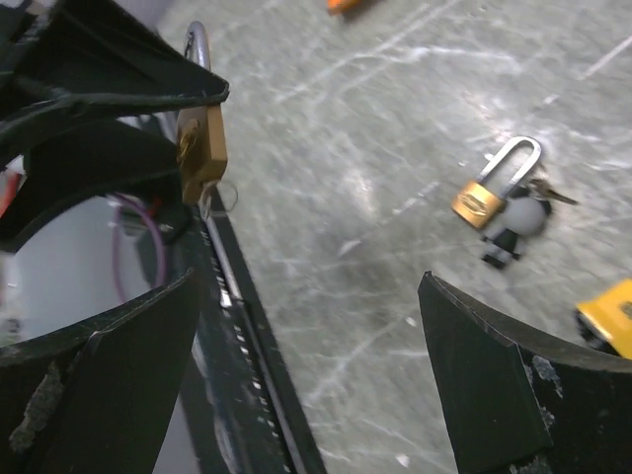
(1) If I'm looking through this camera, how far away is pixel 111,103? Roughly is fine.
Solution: Roughly 17 centimeters.
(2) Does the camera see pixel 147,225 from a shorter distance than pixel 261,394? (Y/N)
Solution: N.
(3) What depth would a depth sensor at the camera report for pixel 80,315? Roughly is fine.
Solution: Roughly 60 centimeters.
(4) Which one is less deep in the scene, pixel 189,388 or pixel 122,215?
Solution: Pixel 189,388.
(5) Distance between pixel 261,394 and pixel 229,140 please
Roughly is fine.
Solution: Roughly 29 centimeters.
